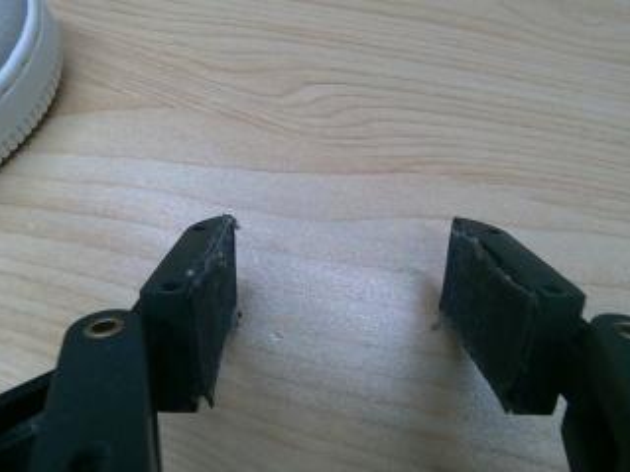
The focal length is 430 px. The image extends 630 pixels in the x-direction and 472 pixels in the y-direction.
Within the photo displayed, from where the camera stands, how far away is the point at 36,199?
11.9 cm

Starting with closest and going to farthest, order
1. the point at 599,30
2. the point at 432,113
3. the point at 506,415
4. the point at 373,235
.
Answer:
the point at 506,415
the point at 373,235
the point at 432,113
the point at 599,30

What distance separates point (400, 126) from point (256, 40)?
63 millimetres

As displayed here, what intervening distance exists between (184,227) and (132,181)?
0.02 metres

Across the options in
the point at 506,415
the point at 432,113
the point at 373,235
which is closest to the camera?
the point at 506,415

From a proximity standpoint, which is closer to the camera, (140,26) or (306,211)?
(306,211)

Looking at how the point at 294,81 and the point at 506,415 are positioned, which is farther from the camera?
the point at 294,81

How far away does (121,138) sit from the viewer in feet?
0.43

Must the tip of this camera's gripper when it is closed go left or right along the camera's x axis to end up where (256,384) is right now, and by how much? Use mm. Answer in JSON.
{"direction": "left", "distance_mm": 20}

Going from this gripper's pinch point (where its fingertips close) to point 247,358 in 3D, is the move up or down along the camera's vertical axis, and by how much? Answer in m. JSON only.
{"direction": "down", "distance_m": 0.020}

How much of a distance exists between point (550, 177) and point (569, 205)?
0.033 feet

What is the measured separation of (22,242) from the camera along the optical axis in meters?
0.11

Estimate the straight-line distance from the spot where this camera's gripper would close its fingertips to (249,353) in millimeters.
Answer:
32

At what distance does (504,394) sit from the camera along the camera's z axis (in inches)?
2.91

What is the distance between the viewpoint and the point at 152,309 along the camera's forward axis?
0.07m

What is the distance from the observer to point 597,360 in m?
0.06

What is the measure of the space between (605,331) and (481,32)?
0.14 m

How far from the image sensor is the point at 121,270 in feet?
0.36

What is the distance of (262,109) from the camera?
0.14m

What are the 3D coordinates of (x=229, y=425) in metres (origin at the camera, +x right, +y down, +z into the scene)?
(-0.019, 0.041, 0.092)

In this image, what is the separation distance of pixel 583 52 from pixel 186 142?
14.6 centimetres

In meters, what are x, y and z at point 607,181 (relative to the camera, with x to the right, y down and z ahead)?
(0.087, -0.016, 0.129)

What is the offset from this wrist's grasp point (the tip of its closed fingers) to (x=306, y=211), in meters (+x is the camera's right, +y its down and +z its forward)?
(-0.009, -0.015, 0.007)

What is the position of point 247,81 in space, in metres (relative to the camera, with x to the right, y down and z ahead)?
(-0.023, -0.052, 0.144)

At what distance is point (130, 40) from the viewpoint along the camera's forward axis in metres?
0.15

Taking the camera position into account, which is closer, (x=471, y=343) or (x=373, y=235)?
(x=471, y=343)

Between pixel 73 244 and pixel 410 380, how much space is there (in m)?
0.09
